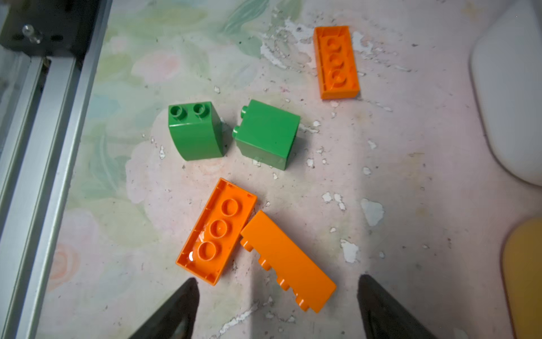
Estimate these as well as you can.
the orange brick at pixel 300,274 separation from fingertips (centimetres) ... 3
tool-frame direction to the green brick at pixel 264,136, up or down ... up
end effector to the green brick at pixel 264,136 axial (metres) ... 0.07
